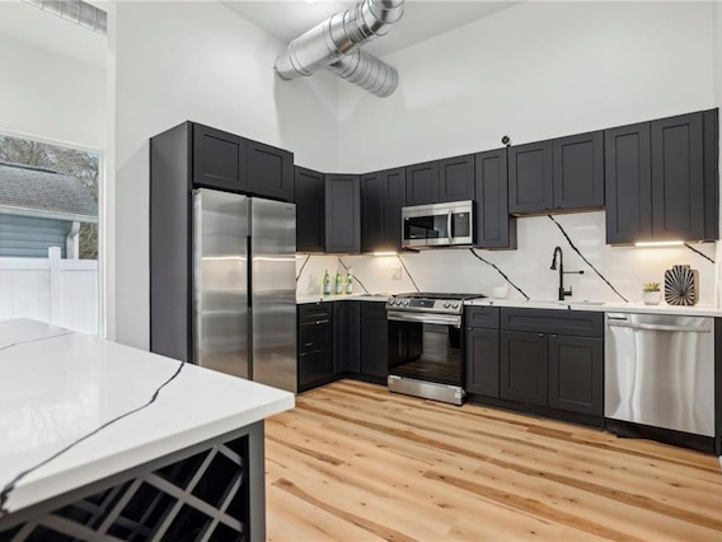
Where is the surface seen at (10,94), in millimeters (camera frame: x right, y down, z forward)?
(-3234, -1628, 3983)

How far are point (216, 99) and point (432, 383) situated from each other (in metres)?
3.36

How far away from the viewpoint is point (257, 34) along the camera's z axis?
4.38 meters

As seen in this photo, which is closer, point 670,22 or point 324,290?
point 670,22

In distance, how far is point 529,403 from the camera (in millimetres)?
3397

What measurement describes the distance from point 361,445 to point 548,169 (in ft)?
8.86

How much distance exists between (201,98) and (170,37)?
1.70 ft

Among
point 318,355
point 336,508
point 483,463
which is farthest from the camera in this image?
point 318,355

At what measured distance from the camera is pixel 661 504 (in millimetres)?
2081

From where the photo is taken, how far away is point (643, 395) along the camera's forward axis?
2.87m

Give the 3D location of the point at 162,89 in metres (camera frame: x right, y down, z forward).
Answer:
(-1.68, -1.53, 3.60)

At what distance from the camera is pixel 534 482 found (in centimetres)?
232

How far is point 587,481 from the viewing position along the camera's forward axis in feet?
7.63

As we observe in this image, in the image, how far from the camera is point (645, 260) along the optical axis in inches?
132

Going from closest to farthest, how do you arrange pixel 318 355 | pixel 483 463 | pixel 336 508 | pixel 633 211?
pixel 336 508, pixel 483 463, pixel 633 211, pixel 318 355

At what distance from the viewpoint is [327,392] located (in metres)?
4.19

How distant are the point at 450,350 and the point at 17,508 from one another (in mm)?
3453

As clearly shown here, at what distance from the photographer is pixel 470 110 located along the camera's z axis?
172 inches

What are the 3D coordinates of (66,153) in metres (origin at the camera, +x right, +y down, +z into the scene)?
(-3.05, -1.22, 4.45)

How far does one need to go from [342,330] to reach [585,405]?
241 centimetres

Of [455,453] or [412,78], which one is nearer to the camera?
[455,453]

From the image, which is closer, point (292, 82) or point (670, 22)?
point (670, 22)

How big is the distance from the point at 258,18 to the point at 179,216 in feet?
7.77
